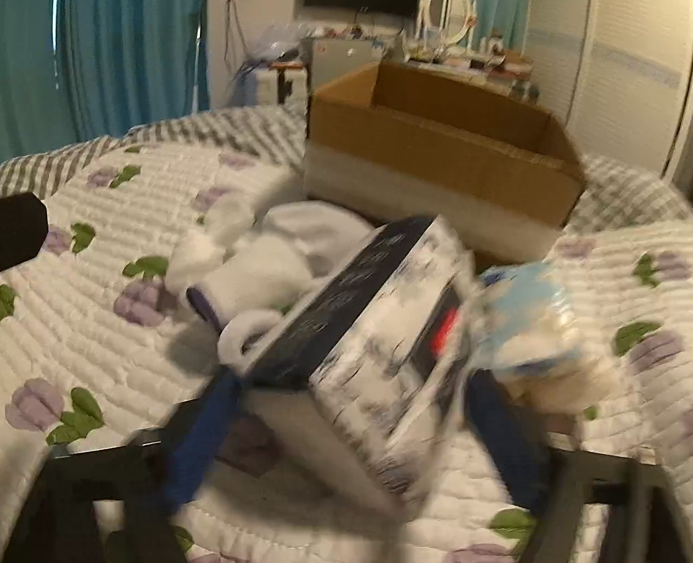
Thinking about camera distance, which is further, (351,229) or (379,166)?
(379,166)

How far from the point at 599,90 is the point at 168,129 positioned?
2364 mm

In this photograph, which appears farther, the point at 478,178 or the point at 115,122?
the point at 115,122

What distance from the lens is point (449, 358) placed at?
12.2cm

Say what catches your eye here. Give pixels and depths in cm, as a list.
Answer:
- tissue pack [381, 344]: 10.0 cm

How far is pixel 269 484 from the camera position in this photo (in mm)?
124

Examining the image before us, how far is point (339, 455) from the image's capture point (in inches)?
3.66

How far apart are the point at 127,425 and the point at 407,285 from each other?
14.9 cm

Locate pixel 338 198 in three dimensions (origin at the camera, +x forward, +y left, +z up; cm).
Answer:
(26.8, 0.7, 6.7)

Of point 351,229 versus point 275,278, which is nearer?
point 275,278

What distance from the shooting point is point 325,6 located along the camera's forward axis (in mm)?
1465

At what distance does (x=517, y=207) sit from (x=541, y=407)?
0.137m

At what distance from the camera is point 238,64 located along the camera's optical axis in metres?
1.589

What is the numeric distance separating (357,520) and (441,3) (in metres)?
2.476

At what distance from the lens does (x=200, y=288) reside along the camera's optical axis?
15.5 cm

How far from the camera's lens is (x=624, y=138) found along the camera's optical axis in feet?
4.587

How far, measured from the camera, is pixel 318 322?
0.105 meters

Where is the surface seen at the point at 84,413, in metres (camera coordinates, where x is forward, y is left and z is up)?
(0.128, 0.138, -0.070)
